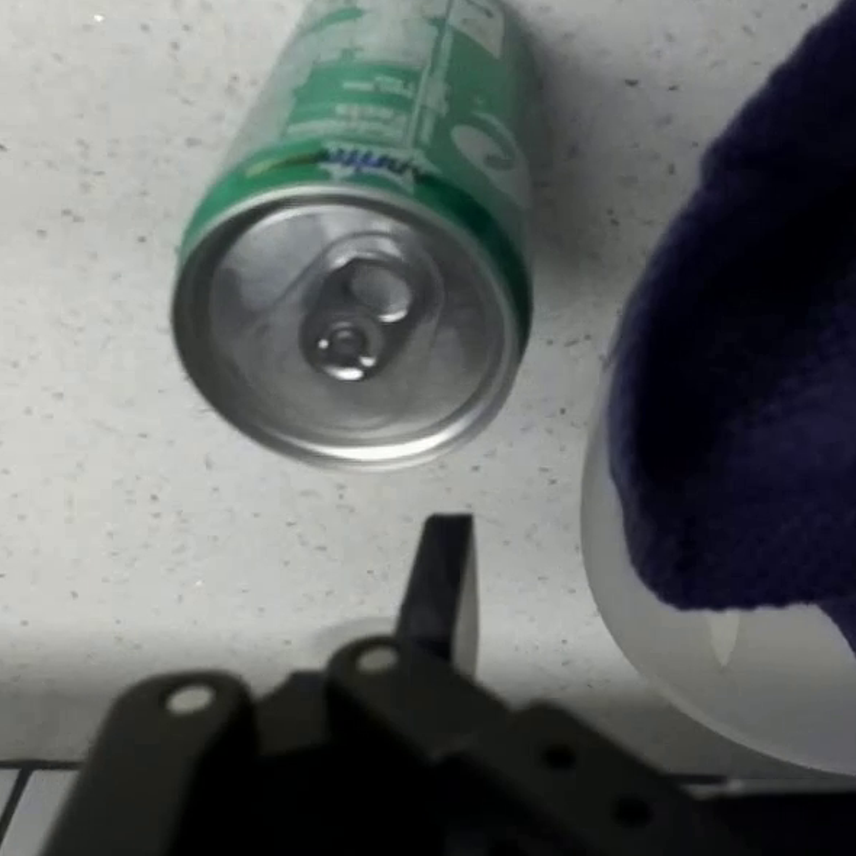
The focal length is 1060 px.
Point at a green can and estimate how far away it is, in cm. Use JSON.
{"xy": [356, 287], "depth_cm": 16.0}
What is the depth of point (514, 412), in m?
0.30
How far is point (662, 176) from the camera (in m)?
0.26
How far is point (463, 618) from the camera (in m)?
0.14
